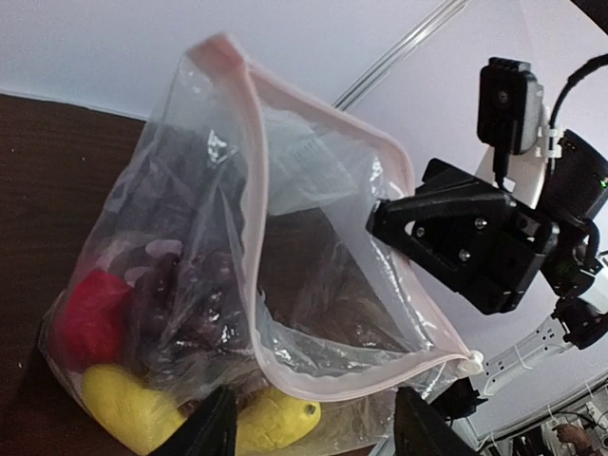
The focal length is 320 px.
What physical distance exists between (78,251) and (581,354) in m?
1.00

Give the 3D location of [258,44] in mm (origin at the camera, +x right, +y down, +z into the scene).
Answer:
(-109, -396, 567)

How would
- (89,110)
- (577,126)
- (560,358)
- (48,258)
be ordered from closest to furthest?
(48,258)
(89,110)
(577,126)
(560,358)

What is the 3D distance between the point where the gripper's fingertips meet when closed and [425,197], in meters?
0.11

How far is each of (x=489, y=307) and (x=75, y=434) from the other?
0.34m

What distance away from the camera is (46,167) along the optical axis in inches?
12.52

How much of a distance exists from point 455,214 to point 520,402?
2.609ft

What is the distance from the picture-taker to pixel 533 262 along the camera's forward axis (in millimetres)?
152

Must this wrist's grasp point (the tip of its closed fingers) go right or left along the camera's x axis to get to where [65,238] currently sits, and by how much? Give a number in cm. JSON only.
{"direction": "left", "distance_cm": 28.8}

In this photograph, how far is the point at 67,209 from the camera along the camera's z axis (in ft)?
1.04

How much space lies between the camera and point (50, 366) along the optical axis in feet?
0.68

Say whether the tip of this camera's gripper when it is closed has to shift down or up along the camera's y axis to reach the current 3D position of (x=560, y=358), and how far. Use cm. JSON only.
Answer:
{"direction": "down", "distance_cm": 24.4}

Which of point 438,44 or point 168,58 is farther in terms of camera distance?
point 438,44

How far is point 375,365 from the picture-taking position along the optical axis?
15.2 centimetres

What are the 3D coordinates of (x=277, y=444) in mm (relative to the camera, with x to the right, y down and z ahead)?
(-23, 140, 186)

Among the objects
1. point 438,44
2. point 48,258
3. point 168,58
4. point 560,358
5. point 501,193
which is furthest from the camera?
point 438,44

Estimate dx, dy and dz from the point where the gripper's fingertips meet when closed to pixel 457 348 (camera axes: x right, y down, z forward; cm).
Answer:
(8.2, 1.0, 6.9)

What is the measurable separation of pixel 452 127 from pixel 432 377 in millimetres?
736

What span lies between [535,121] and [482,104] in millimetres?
33

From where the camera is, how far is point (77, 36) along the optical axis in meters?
0.34

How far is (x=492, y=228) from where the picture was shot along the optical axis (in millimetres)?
163

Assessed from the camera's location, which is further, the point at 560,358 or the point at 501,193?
the point at 560,358

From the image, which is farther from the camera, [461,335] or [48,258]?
[461,335]

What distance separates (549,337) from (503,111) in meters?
0.47

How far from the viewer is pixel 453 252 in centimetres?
17.3

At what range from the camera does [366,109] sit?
86.4 cm

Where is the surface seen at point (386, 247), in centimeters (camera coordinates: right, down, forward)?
(3.9, 0.5, 16.4)
